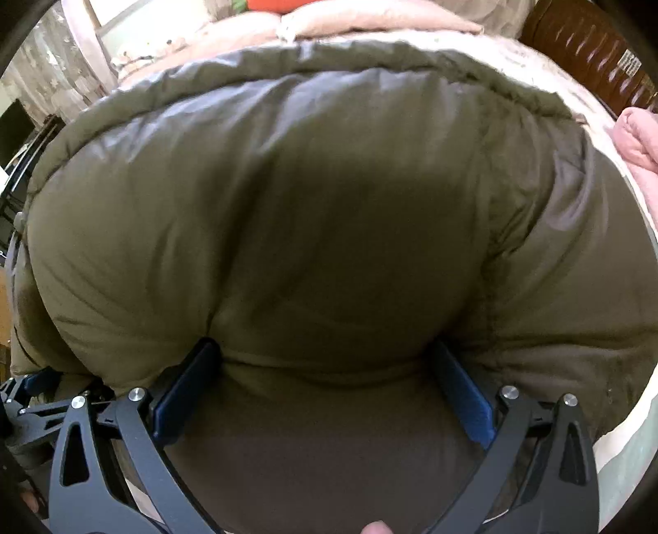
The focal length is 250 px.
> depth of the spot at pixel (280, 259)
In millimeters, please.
77
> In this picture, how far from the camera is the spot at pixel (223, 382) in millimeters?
92
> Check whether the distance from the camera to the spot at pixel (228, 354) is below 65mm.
nope
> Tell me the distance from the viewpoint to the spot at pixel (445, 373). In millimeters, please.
87
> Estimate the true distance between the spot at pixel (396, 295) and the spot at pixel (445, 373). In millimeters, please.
41
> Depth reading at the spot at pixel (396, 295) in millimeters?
81
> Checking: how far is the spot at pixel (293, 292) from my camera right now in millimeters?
80
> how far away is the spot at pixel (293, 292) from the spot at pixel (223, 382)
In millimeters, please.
52
